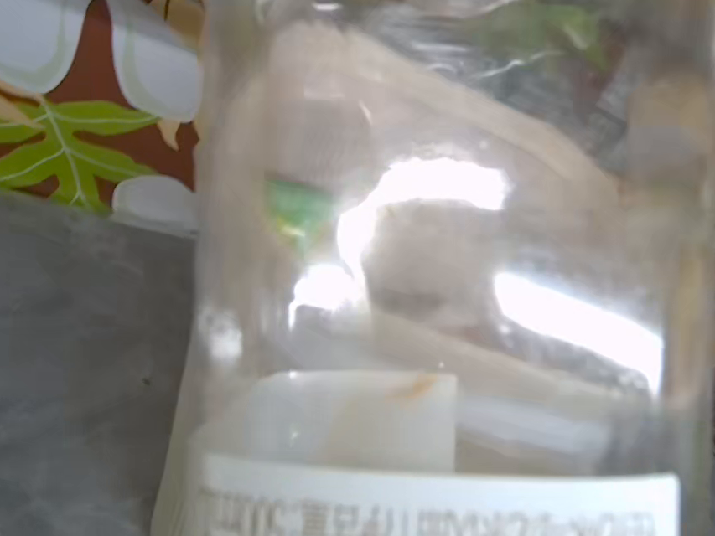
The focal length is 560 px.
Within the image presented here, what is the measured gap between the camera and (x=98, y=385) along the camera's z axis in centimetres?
47.8

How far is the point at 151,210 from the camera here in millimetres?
632

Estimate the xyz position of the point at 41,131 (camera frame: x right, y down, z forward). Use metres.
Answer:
(-0.293, -0.122, 0.576)

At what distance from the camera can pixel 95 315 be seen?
1.714 feet

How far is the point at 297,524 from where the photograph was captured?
5.9 cm

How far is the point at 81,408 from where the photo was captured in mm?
462

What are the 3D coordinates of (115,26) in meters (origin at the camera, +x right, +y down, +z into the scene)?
(-0.206, -0.197, 0.517)

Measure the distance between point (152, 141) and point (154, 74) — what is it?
6.8 centimetres

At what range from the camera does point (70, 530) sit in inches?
15.86

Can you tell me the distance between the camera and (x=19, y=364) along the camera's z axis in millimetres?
469

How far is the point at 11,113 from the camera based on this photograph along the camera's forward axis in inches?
22.16

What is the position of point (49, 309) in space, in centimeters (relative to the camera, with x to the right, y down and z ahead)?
(-25.1, 3.1, 51.0)

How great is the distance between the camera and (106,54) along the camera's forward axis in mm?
533
